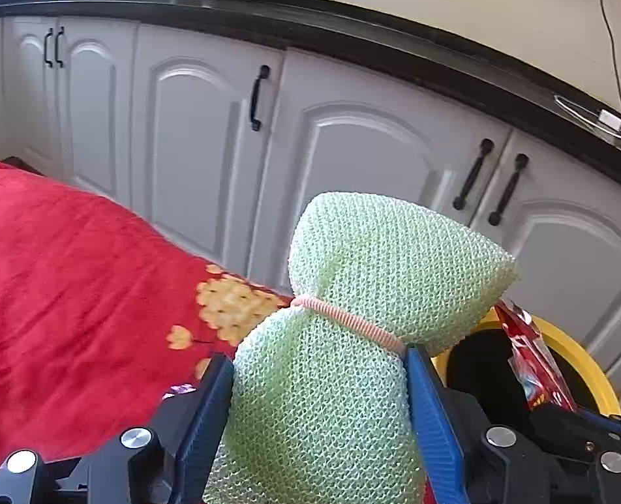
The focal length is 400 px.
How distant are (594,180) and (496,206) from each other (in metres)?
0.17

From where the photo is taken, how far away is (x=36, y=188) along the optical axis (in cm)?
35.3

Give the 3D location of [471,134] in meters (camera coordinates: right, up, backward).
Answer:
(0.246, 0.181, -0.563)

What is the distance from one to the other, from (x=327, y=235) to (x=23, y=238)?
320 millimetres

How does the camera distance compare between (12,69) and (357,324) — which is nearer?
(357,324)

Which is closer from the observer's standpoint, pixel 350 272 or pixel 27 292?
pixel 350 272

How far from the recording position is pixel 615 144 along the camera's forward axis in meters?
0.45

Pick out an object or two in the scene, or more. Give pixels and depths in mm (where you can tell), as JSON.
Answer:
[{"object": "green mesh sponge pouch", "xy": [353, 373]}, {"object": "bin", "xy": [585, 356], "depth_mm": 427}, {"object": "black counter", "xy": [379, 34]}]

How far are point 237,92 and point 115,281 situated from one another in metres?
0.54

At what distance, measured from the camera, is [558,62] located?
849mm

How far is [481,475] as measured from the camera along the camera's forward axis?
0.07 metres

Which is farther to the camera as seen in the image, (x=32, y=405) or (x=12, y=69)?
(x=12, y=69)

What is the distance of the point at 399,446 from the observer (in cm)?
9.9

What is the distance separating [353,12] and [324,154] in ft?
2.12

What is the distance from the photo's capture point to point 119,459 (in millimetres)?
64

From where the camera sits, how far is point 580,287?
574 mm

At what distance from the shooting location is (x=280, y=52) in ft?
2.11

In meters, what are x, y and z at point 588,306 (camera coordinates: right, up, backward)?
(0.489, -0.092, -0.579)
